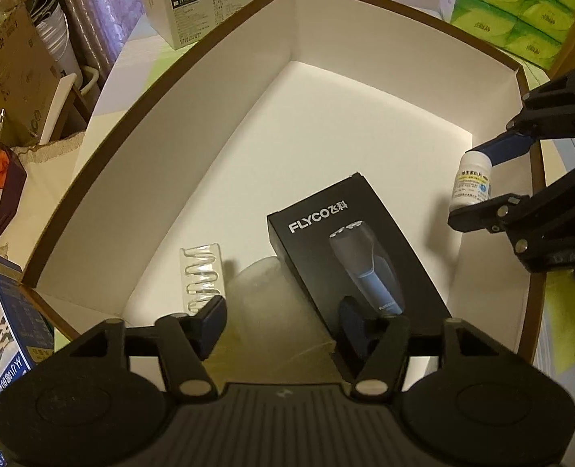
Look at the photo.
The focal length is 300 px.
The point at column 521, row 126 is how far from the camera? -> 138 millimetres
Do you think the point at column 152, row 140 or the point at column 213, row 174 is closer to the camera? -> the point at column 152, row 140
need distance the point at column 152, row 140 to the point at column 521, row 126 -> 238 millimetres
